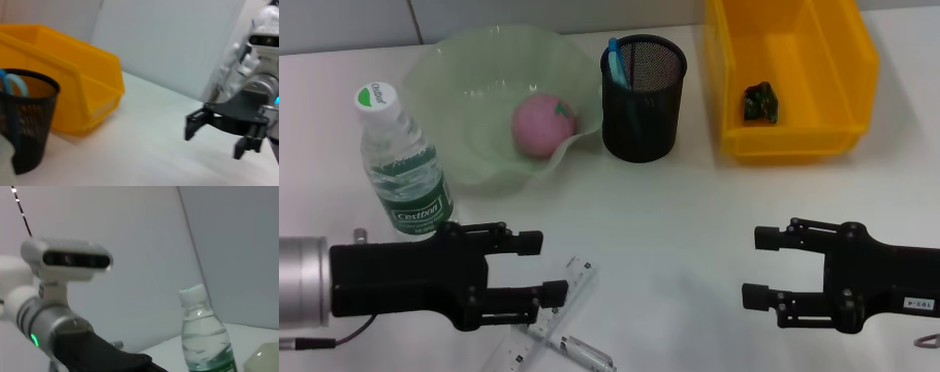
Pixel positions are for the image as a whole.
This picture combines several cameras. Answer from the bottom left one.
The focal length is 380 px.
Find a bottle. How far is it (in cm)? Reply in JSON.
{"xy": [211, 363], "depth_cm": 44.9}
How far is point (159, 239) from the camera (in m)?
0.91
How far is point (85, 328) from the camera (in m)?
0.41
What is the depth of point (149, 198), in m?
0.88
